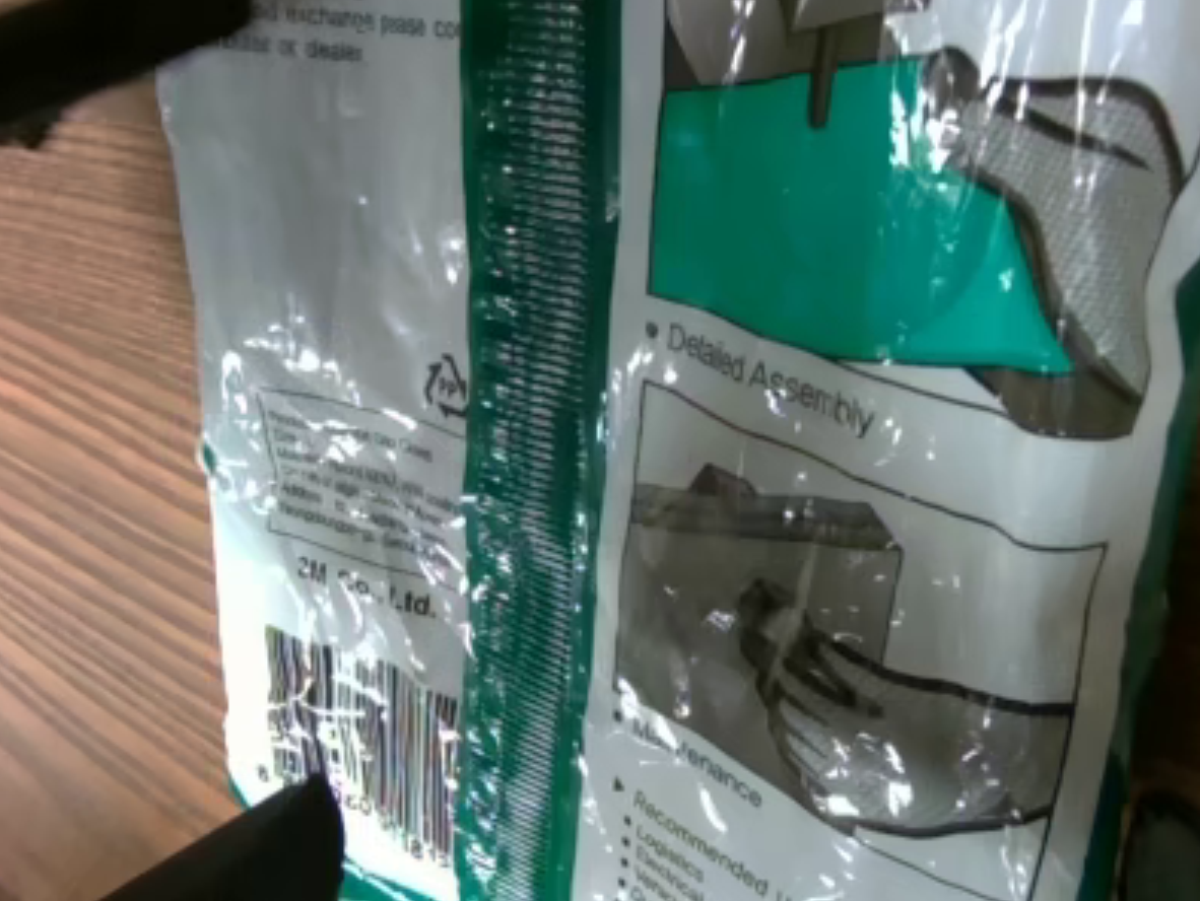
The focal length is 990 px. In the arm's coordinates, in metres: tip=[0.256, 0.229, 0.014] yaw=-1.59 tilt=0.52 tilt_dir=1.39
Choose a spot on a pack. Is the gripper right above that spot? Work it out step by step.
Pack: at (717, 220)
Spot straight below the gripper: (763, 793)
Gap right in the image ~ -0.007 m
Gap up in the image ~ 0.056 m
Image right, in the arm's axes = (cos(yaw), sin(yaw)) = (cos(-1.59), sin(-1.59)) = (-0.019, -1.000)
Image up, in the arm's axes = (-sin(yaw), cos(yaw)) = (1.000, -0.019)
Move = gap right * image right + gap up * image up = -0.007 * (-0.019, -1.000) + 0.056 * (1.000, -0.019) = (0.056, 0.006) m
Target = tip + move = (0.256, 0.229) + (0.056, 0.006) = (0.312, 0.235) m
Distance to move = sqrt(0.056**2 + 0.006**2) = 0.056 m
Lined up (within 0.02 m)? 0.056 >= 0.02, so no
